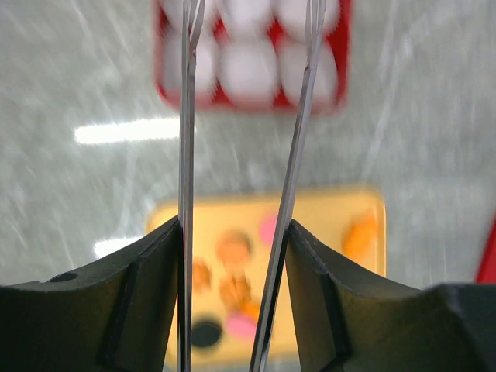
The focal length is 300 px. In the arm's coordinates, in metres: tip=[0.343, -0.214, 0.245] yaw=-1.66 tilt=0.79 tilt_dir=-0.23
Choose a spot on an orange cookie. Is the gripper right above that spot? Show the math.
Orange cookie: at (233, 244)
Spot straight below the gripper: (217, 183)
Offset right in the picture ~ 0.020 m
Offset up in the picture ~ -0.073 m
Picture right, in the arm's axes = (cos(yaw), sin(yaw)) = (cos(-1.66), sin(-1.66)) = (-0.089, -0.996)
Picture up, in the arm's axes = (-sin(yaw), cos(yaw)) = (0.996, -0.089)
Move = offset right * picture right + offset up * picture up = 0.020 * (-0.089, -0.996) + (-0.073) * (0.996, -0.089) = (-0.074, -0.013) m
Target = tip + move = (0.343, -0.214) + (-0.074, -0.013) = (0.269, -0.227) m
Length of the move = sqrt((-0.074)**2 + (-0.013)**2) = 0.075 m
Lined up (within 0.02 m)? 0.075 >= 0.02, so no
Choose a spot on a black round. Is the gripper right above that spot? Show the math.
Black round: at (207, 329)
Spot straight below the gripper: (217, 183)
Offset right in the picture ~ -0.012 m
Offset up in the picture ~ -0.189 m
Picture right, in the arm's axes = (cos(yaw), sin(yaw)) = (cos(-1.66), sin(-1.66)) = (-0.089, -0.996)
Picture up, in the arm's axes = (-sin(yaw), cos(yaw)) = (0.996, -0.089)
Move = offset right * picture right + offset up * picture up = -0.012 * (-0.089, -0.996) + (-0.189) * (0.996, -0.089) = (-0.187, 0.029) m
Target = tip + move = (0.343, -0.214) + (-0.187, 0.029) = (0.156, -0.185) m
Length of the move = sqrt((-0.187)**2 + 0.029**2) = 0.189 m
Lined up (within 0.02 m)? 0.189 >= 0.02, so no
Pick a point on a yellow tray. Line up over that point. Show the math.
Yellow tray: at (326, 212)
Spot straight below the gripper: (217, 183)
Offset right in the picture ~ 0.142 m
Offset up in the picture ~ -0.038 m
Picture right, in the arm's axes = (cos(yaw), sin(yaw)) = (cos(-1.66), sin(-1.66)) = (-0.089, -0.996)
Picture up, in the arm's axes = (-sin(yaw), cos(yaw)) = (0.996, -0.089)
Move = offset right * picture right + offset up * picture up = 0.142 * (-0.089, -0.996) + (-0.038) * (0.996, -0.089) = (-0.050, -0.138) m
Target = tip + move = (0.343, -0.214) + (-0.050, -0.138) = (0.293, -0.352) m
Length of the move = sqrt((-0.050)**2 + (-0.138)**2) = 0.147 m
Lined up before moving (within 0.02 m)? 0.147 >= 0.02, so no
